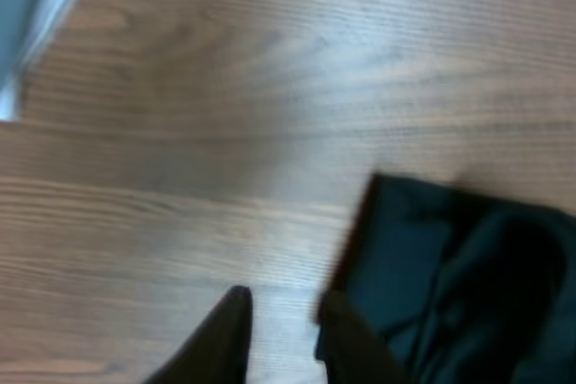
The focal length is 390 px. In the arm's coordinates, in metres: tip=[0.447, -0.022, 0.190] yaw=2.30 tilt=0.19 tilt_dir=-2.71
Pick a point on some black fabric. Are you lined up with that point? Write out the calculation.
Black fabric: at (504, 292)
Where the gripper would land: (273, 140)
Gap right in the picture ≈ 0.173 m
Gap up in the picture ≈ -0.111 m
Picture right, in the arm's axes = (cos(yaw), sin(yaw)) = (cos(2.30), sin(2.30)) = (-0.666, 0.746)
Picture up, in the arm's axes = (-sin(yaw), cos(yaw)) = (-0.746, -0.666)
Move = gap right × picture right + gap up × picture up = 0.173 × (-0.666, 0.746) + (-0.111) × (-0.746, -0.666) = (-0.032, 0.203) m
New position = tip + move = (0.447, -0.022) + (-0.032, 0.203) = (0.415, 0.181) m
Length of the move = √((-0.032)² + 0.203²) = 0.206 m
Lined up (within 0.02 m)? 0.206 ≥ 0.02, so no
